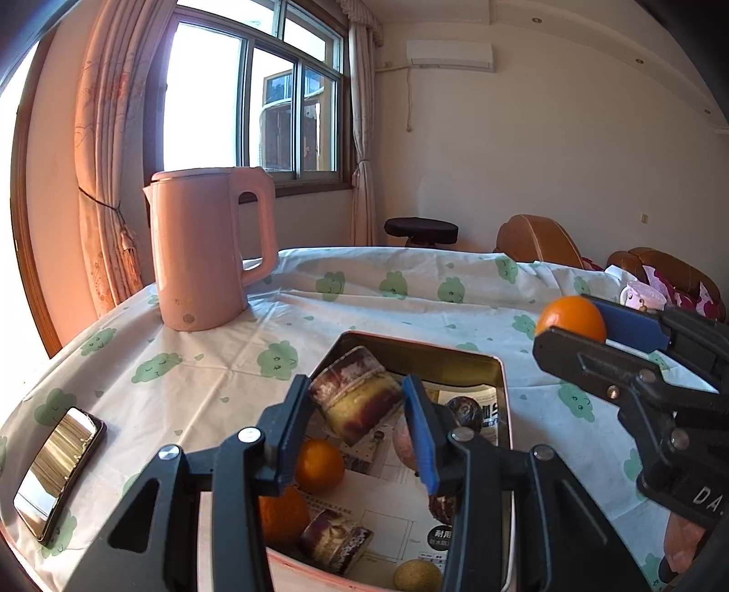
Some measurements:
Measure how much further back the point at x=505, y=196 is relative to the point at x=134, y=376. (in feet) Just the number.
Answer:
6.0
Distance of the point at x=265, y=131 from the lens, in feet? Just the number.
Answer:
4.4
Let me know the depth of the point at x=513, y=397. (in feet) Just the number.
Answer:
0.8
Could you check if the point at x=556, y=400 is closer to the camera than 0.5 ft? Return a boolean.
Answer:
false
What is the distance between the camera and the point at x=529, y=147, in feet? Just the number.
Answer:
5.8
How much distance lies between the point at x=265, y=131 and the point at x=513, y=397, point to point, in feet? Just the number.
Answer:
5.7
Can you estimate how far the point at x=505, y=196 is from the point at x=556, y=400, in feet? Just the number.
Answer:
8.0
